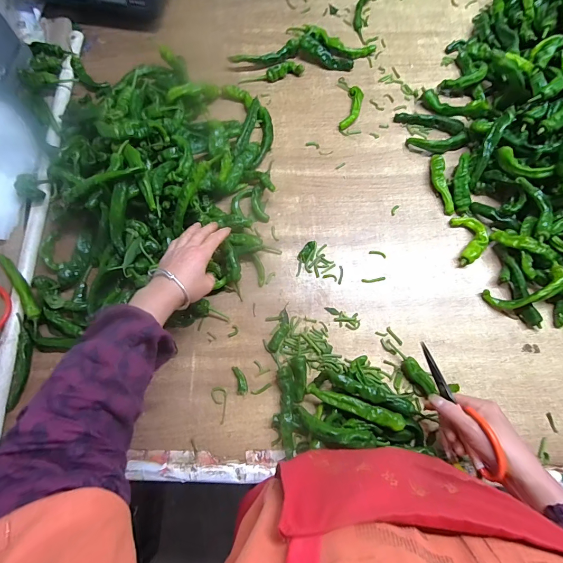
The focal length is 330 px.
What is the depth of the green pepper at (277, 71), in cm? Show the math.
Opposite edges: (241, 82), (304, 68)
Actual span ≈ 13.4 cm
Span in pixels = √((304 - 241)² + (82 - 68)²) = 65 px
Depth = focal length · actual span / span in pixels = 330 · 13.4 / 65 = 68.0 cm
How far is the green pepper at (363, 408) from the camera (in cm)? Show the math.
Opposite edges: (307, 388), (405, 426)
Actual span ≈ 15.4 cm
Span in pixels = √((405 - 307)² + (426 - 388)²) = 105 px
Depth = focal length · actual span / span in pixels = 330 · 15.4 / 105 = 48.4 cm
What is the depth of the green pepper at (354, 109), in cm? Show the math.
Opposite edges: (355, 85), (343, 132)
Actual span ≈ 9.6 cm
Span in pixels = √((355 - 343)² + (132 - 85)²) = 49 px
Depth = focal length · actual span / span in pixels = 330 · 9.6 / 49 = 64.7 cm
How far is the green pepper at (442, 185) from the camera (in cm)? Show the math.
Opposite edges: (435, 154), (447, 215)
Actual span ≈ 11.3 cm
Span in pixels = √((447 - 435)² + (215 - 154)²) = 62 px
Depth = focal length · actual span / span in pixels = 330 · 11.3 / 62 = 60.1 cm
